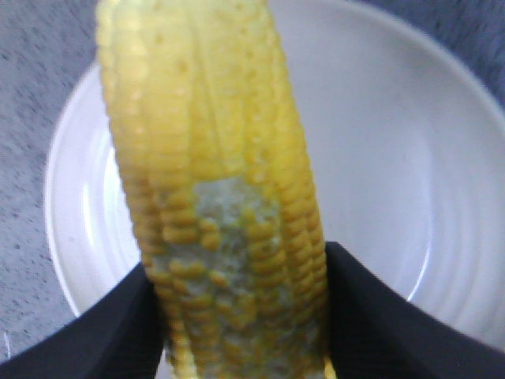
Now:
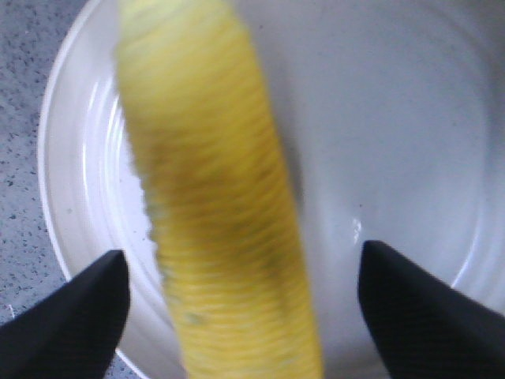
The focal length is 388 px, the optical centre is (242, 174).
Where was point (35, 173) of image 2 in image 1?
[39, 206]
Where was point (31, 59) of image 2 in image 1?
[39, 107]
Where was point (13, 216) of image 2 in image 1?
[17, 246]
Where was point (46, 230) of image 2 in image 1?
[49, 259]
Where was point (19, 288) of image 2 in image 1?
[21, 314]
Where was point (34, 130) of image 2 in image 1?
[39, 168]
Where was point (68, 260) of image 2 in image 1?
[69, 283]
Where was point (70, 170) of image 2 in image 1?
[73, 203]
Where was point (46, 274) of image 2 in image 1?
[47, 299]
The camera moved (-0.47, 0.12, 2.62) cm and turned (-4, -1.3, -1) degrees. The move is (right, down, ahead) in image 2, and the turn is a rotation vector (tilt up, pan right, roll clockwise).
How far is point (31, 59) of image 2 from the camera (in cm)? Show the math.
Same point in image 1: (39, 107)
Lens distortion: small
Corrected for the turn = (39, 107) rotated by (4, 1.3, 1) degrees = (49, 76)
Disparity in x = 49 − 31 = 18 px
Pixels from centre = 49 − 242 = -193 px
Depth = (focal length × move right − pixels from centre × move ahead) ÷ disparity = (388 × (-0.47) − (-193) × 2.62) ÷ 18 = (-182.36 − (-505.66)) ÷ 18 = 323.3 ÷ 18 = 18.0 cm
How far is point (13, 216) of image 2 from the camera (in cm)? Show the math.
Same point in image 1: (17, 246)
Lens distortion: small
Corrected for the turn = (17, 246) rotated by (4, 1.3, 1) degrees = (30, 214)
Disparity in x = 30 − 13 = 17 px
Pixels from centre = 30 − 242 = -212 px
Depth = (focal length × move right − pixels from centre × move ahead) ÷ disparity = (388 × (-0.47) − (-212) × 2.62) ÷ 17 = (-182.36 − (-555.44)) ÷ 17 = 373.08 ÷ 17 = 21.9 cm
